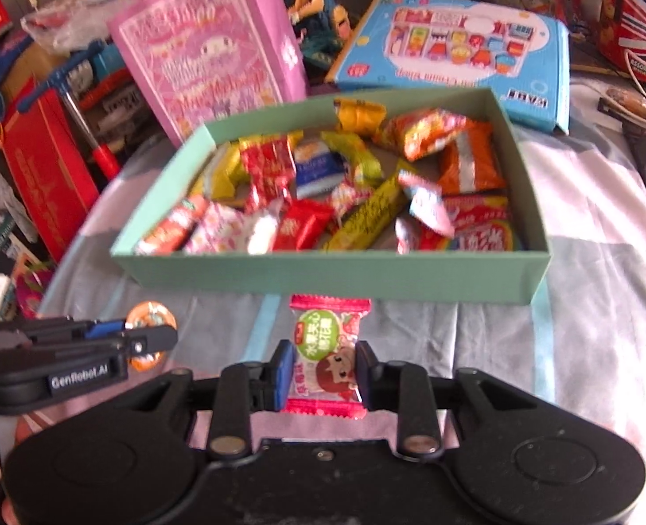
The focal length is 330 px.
If you measured straight from the spot at pixel (x=581, y=190) to the spot at pixel (x=163, y=200) with a ruler, what would you get? I need it in cm. Digits only.
46
I need the actual distance from the spot at pixel (x=309, y=140) to the spot at pixel (x=582, y=109), not the on-screen one. I need it in cm. Digits only.
45
I want to know how far the spot at pixel (x=580, y=206) is from the camera. I need it in cm. Digits only.
24
how far is the spot at pixel (x=241, y=129) from the spot at pixel (x=358, y=95) in real life
I need it in cm. Digits only.
17
How far does the spot at pixel (x=163, y=200) lie from the point of view of this shot? I need it in cm. Digits only.
36
Distance from camera: which is greater, the spot at pixel (x=241, y=129) or the spot at pixel (x=358, y=95)?
spot at pixel (x=241, y=129)
